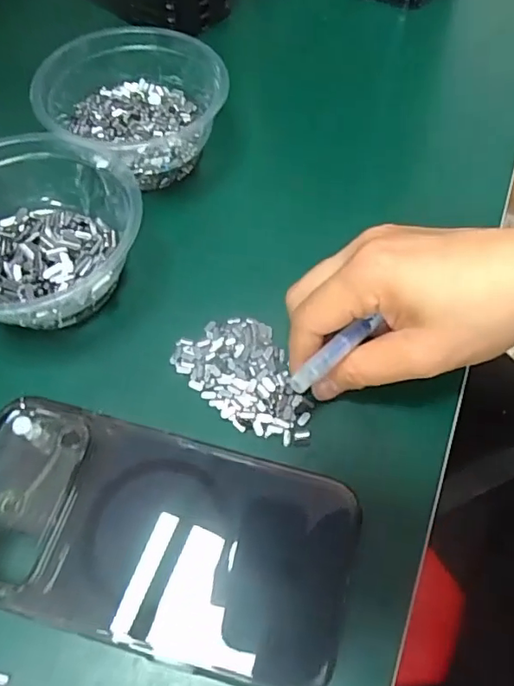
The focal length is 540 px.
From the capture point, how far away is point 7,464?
0.715 feet

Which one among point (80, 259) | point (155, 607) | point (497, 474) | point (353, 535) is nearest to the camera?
point (155, 607)

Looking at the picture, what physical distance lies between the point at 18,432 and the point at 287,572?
120 mm

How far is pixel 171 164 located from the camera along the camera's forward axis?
0.33 m

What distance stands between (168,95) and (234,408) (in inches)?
8.77

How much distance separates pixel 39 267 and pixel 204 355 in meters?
0.10

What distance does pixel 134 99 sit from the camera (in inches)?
14.13

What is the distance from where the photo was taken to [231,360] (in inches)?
11.12

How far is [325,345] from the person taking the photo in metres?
0.25

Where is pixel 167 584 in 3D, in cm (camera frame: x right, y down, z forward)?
(-3.3, 8.9, 20.8)

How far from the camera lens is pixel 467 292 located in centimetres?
21.6

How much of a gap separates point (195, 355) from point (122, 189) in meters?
0.11

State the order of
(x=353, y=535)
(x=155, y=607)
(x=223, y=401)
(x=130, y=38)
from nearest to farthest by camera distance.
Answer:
(x=155, y=607) → (x=353, y=535) → (x=223, y=401) → (x=130, y=38)

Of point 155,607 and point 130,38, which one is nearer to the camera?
point 155,607

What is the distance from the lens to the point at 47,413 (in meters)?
0.23

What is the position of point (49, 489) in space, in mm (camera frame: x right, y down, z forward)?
(-79, 56, 216)

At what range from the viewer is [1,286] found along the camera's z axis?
28.9 cm

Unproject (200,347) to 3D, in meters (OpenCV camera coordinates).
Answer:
(-0.030, 0.002, 0.289)

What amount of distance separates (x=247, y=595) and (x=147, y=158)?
9.63 inches

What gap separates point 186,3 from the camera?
0.40 metres

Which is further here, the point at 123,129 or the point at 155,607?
the point at 123,129

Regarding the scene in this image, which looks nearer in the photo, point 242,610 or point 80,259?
point 242,610

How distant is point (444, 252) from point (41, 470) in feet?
0.61
